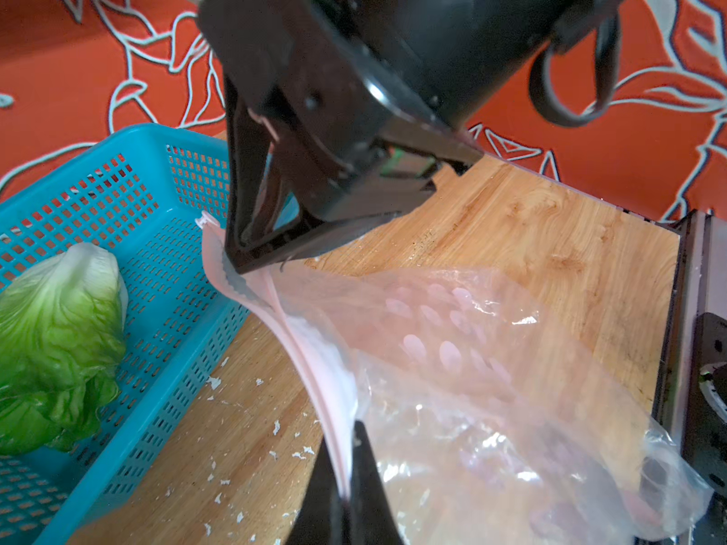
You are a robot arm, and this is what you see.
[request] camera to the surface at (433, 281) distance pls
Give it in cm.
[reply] 37.6
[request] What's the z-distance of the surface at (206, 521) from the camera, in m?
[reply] 0.237
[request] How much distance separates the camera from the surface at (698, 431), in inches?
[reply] 12.1
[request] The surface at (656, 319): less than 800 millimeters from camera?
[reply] Yep
